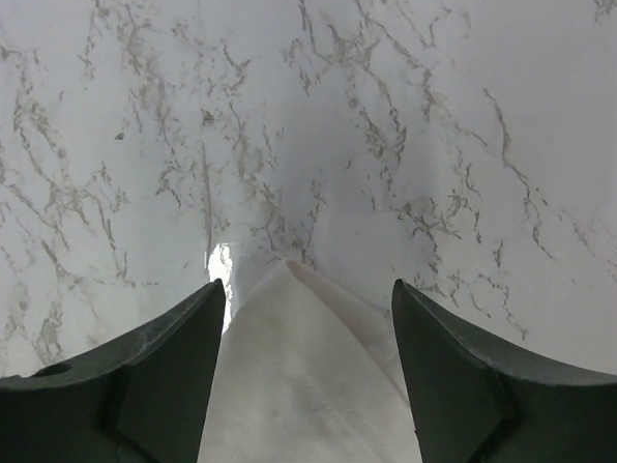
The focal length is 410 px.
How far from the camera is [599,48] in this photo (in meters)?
0.147

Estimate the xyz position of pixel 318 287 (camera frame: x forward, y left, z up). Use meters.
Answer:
(0.164, -0.004, -0.023)

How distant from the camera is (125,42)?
0.160 meters

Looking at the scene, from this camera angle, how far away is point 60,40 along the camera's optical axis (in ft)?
0.533

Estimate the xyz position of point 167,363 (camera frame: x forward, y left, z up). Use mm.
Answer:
(92, 32, -30)

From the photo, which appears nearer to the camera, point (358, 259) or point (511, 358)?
point (511, 358)

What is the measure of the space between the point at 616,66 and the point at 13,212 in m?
0.245

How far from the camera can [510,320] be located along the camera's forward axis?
0.521 ft

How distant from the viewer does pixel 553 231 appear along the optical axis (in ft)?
0.506

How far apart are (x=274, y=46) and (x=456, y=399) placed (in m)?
0.136

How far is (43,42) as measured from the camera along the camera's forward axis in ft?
0.535

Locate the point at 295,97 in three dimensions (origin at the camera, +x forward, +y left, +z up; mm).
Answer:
(157, 5, 52)

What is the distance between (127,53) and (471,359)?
164mm

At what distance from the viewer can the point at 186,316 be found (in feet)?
0.359

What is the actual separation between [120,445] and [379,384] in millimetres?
117

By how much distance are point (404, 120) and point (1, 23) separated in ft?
0.544

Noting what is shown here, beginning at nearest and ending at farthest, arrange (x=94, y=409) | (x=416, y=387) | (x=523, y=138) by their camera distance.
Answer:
(x=94, y=409)
(x=416, y=387)
(x=523, y=138)

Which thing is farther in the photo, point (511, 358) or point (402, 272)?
point (402, 272)

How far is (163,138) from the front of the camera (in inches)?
6.42

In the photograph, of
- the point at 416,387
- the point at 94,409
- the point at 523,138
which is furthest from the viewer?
the point at 523,138

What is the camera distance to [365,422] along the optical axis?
0.168m

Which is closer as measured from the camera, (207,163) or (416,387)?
(416,387)

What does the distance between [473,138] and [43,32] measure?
0.575 ft
